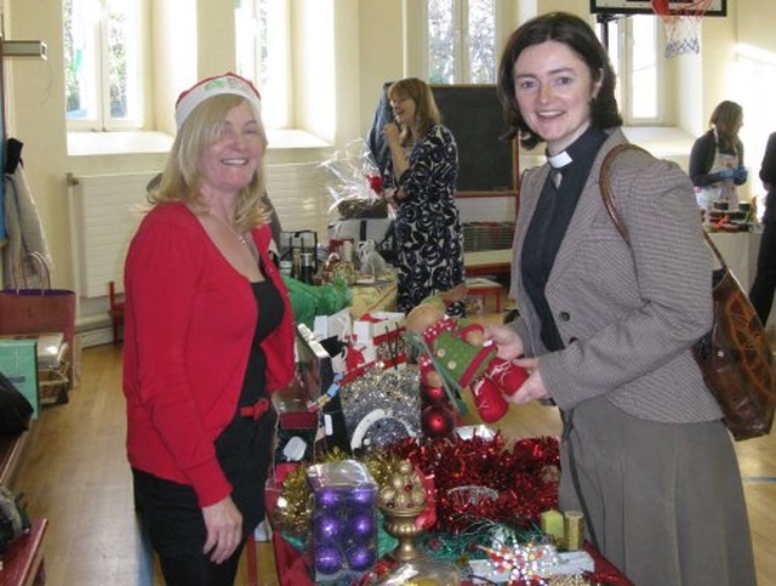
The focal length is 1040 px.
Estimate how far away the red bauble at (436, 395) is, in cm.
296.7
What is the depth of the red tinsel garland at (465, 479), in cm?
231.1
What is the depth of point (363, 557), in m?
1.644
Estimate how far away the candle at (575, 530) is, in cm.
167.8
